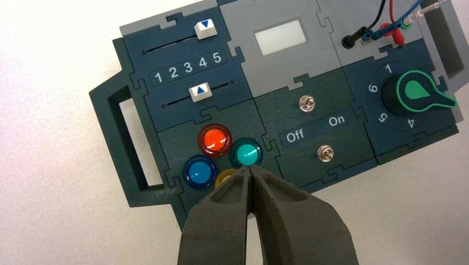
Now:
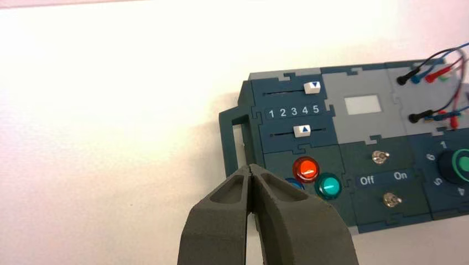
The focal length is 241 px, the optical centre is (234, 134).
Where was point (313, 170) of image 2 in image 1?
[224, 139]
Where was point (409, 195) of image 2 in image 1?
[348, 142]
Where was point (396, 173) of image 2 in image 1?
[331, 119]
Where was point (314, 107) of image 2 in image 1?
[215, 55]
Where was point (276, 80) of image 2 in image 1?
[158, 29]
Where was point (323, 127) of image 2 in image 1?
[230, 80]
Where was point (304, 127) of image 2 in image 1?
[199, 88]
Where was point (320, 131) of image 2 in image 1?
[227, 86]
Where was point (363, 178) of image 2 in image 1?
[289, 134]
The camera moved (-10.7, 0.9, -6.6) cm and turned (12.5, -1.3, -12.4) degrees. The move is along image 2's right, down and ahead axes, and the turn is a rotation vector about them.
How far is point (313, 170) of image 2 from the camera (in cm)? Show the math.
Match in image 1: (224, 139)
Lens distortion: small
Corrected for the turn = (224, 139) rotated by (-12.5, 1.3, 12.4) degrees = (223, 190)
Parallax in x = 223 - 313 = -90 px
Pixels from centre = 223 - 234 = -11 px
Depth = (focal length * move right - pixels from centre * move ahead) / parallax = (241 * (-10.7) - (-11) * (-6.6)) / (-90) = (-2578.7 - 72.6) / (-90) = -2651.3 / (-90) = 29.5 cm
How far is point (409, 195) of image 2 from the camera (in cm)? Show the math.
Match in image 1: (348, 142)
Lens distortion: small
Corrected for the turn = (348, 142) rotated by (-12.5, 1.3, 12.4) degrees = (349, 223)
Parallax in x = 349 - 409 = -60 px
Pixels from centre = 349 - 234 = 115 px
Depth = (focal length * move right - pixels from centre * move ahead) / parallax = (241 * (-10.7) - 115 * (-6.6)) / (-60) = (-2578.7 - (-759)) / (-60) = -1819.7 / (-60) = 30.3 cm
